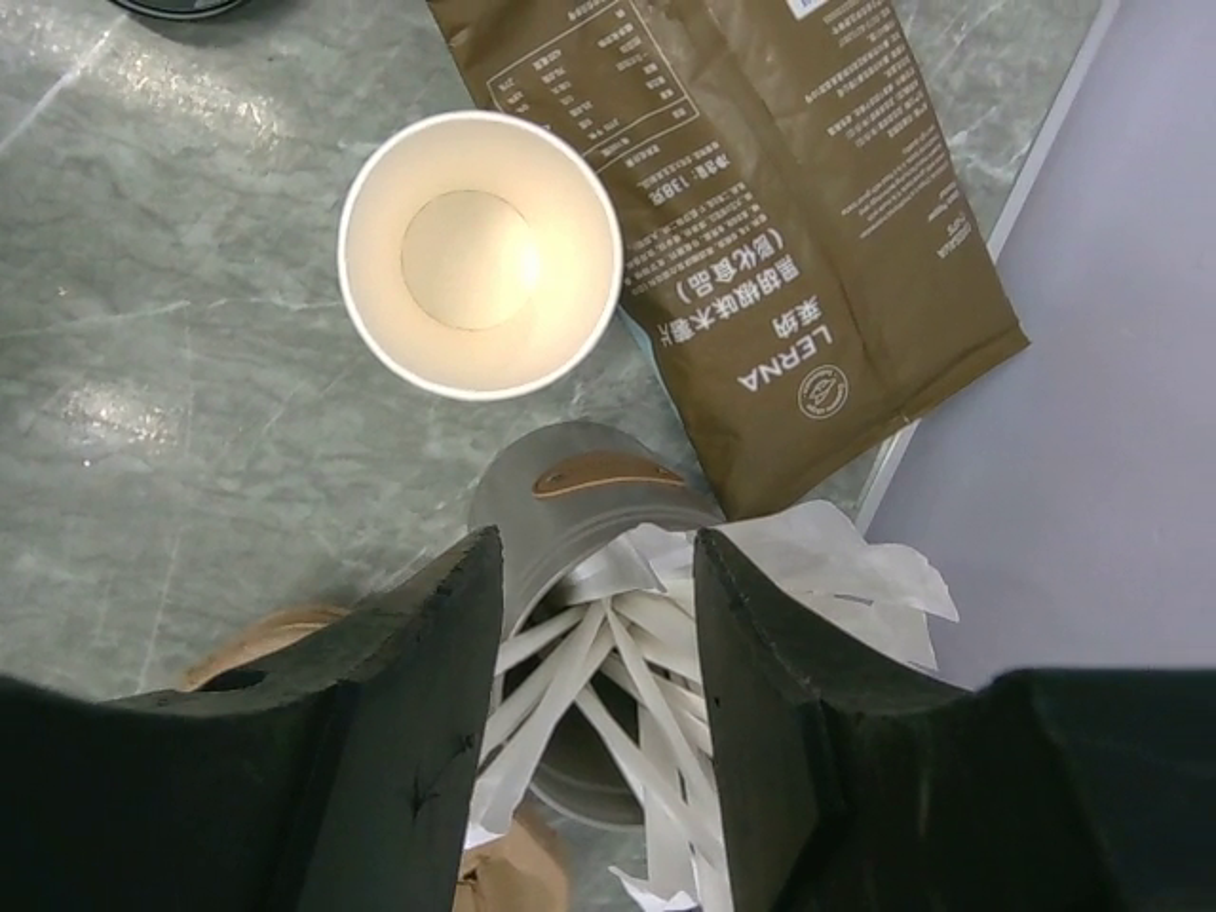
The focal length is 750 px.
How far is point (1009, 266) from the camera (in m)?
0.419
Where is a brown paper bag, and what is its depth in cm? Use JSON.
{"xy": [508, 874], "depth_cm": 35.3}
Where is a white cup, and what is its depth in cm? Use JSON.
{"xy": [479, 242], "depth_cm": 32.9}
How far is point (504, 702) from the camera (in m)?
0.223
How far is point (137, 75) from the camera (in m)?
0.291
